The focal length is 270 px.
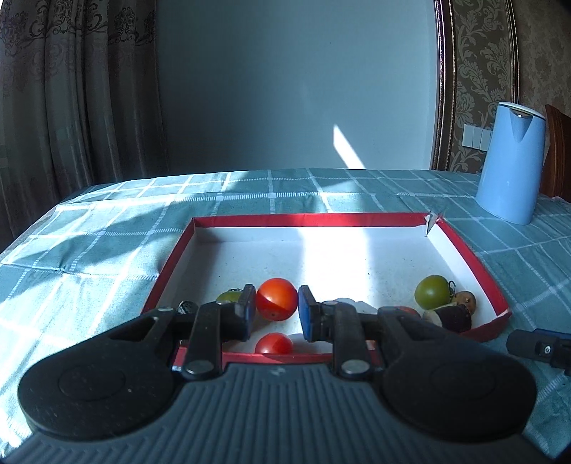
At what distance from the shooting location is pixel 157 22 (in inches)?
35.11

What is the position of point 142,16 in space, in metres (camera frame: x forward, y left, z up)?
(0.825, 0.633, 0.982)

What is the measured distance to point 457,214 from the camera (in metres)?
0.394

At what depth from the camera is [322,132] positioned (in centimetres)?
102.3

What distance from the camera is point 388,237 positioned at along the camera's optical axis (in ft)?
1.050

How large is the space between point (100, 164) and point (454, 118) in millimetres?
1328

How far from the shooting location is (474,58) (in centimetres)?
64.3

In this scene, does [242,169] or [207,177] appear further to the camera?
[242,169]

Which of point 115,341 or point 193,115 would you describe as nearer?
point 115,341

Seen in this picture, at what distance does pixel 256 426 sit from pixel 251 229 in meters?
0.282

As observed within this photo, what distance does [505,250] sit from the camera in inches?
11.31

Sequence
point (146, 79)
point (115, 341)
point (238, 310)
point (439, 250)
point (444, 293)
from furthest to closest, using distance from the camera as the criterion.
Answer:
point (146, 79) → point (439, 250) → point (444, 293) → point (238, 310) → point (115, 341)

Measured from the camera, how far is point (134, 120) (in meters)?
0.964

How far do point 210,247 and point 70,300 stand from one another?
184 millimetres

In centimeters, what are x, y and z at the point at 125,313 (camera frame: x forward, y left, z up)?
(21.5, 14.7, -8.3)

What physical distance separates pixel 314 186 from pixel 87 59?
90.4 centimetres

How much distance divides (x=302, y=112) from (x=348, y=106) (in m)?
0.186

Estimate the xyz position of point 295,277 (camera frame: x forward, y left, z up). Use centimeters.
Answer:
(26.5, -1.7, -5.1)

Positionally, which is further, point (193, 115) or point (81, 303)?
point (193, 115)

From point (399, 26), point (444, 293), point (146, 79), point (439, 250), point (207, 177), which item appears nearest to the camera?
point (444, 293)

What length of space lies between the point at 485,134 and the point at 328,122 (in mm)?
659

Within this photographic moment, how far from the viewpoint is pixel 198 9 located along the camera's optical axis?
2.788 ft

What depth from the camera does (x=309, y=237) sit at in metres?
0.320
